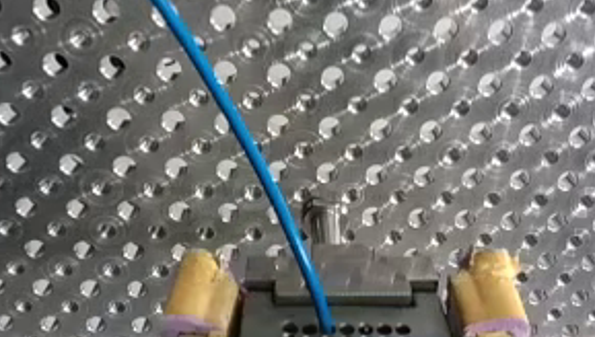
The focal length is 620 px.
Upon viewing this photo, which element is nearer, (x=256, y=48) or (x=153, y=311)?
(x=256, y=48)

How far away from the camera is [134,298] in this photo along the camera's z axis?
287 millimetres

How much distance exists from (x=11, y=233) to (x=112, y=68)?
0.291 ft

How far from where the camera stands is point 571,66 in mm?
238

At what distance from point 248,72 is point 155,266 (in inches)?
3.93

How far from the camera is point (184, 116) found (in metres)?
0.25

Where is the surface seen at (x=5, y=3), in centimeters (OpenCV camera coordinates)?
(-10.3, -5.8, 22.8)

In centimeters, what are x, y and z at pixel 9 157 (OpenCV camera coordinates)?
(-11.4, -0.4, 25.5)

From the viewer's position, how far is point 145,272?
0.28 m

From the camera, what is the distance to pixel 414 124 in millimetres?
248

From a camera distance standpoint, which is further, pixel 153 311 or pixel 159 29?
pixel 153 311

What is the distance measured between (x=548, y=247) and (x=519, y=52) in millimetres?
94

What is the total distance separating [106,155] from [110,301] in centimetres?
7.4

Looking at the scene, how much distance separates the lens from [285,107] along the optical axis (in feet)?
0.80

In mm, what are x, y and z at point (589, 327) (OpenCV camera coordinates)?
(144, 79, 296)

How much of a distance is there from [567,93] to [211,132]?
14.3 centimetres

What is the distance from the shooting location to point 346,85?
0.790 ft

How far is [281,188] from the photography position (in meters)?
0.26

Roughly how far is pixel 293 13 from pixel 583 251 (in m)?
0.17

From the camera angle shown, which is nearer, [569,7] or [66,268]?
[569,7]

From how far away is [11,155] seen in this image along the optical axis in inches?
10.04
